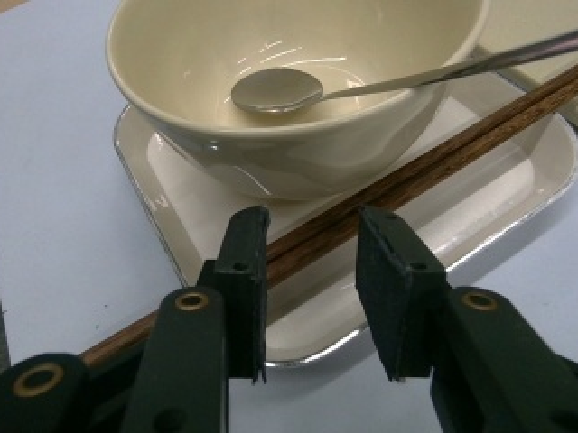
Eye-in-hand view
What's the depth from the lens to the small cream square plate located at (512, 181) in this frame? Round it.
16 centimeters
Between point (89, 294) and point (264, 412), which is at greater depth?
point (89, 294)
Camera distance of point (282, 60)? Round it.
18 centimeters
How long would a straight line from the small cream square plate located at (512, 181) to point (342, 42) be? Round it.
9 centimeters
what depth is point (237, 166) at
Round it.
11 centimeters
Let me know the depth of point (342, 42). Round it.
18 centimeters
